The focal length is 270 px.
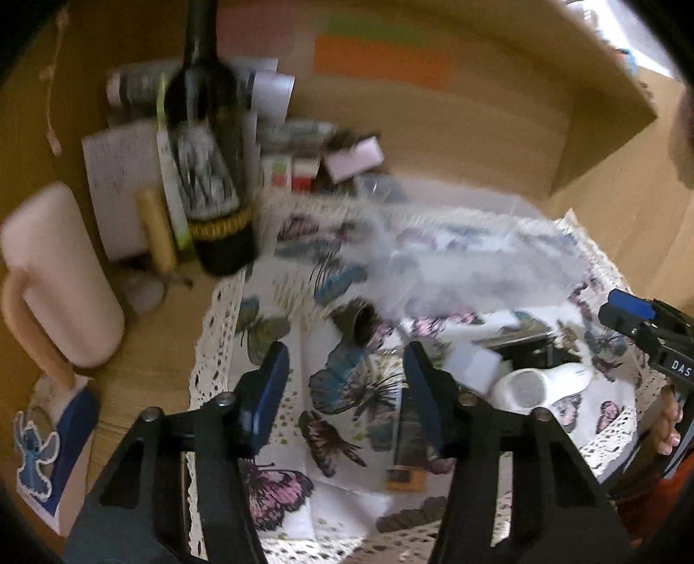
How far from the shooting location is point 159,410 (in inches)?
2.57

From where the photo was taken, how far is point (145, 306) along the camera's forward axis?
0.710ft

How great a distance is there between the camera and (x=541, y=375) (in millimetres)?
149

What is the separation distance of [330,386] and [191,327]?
136 millimetres

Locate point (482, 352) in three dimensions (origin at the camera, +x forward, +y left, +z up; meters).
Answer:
(0.160, -0.091, -0.049)

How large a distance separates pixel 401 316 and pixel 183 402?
19.2 centimetres

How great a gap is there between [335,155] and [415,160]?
0.16 m

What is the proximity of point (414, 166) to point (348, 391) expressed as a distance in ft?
1.21

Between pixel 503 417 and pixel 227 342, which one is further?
pixel 227 342

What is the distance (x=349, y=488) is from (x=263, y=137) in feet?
1.00

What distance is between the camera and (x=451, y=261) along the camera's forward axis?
0.30 m

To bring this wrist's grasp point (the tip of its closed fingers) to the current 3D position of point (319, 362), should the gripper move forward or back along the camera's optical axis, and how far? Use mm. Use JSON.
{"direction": "forward", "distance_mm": 58}

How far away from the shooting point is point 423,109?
0.34m

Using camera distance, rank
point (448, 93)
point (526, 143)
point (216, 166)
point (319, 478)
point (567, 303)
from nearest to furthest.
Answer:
point (319, 478) < point (216, 166) < point (567, 303) < point (448, 93) < point (526, 143)

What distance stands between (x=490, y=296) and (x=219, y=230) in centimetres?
28.3

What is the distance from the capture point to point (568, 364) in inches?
6.69

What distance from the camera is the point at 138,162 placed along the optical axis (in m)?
0.20

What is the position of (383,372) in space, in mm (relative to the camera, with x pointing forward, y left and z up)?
(187, -27, -68)

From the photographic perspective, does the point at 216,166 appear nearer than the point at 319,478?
No

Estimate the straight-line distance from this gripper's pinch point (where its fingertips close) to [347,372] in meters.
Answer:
0.06

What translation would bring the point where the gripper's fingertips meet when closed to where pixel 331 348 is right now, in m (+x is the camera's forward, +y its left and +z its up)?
(0.068, 0.011, -0.017)

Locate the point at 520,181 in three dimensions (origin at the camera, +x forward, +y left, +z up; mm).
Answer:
(436, -357, 202)

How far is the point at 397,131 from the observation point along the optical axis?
0.36 meters

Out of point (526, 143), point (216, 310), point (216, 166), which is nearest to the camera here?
point (216, 166)

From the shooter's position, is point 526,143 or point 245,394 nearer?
point 245,394

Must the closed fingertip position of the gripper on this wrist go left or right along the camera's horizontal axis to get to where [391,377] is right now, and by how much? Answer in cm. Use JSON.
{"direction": "right", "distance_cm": 3.3}

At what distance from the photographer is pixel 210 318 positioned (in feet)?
0.70
